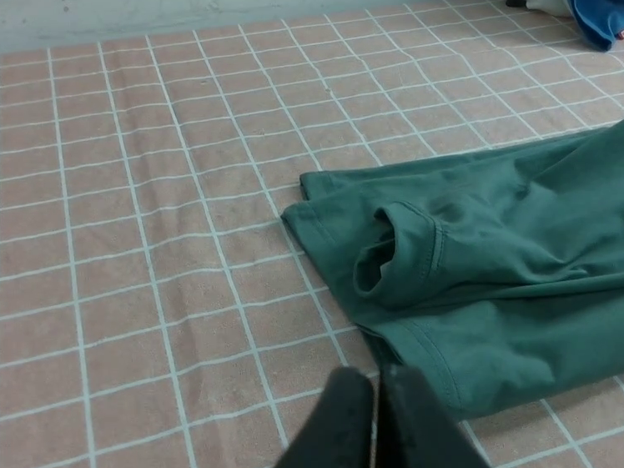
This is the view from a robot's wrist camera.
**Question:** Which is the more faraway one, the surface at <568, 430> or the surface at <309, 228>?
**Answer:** the surface at <309, 228>

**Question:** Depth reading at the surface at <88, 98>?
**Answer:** 686 millimeters

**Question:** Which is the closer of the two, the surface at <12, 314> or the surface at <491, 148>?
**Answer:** the surface at <12, 314>

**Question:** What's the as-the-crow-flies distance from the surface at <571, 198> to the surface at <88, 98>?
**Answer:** 427 millimeters

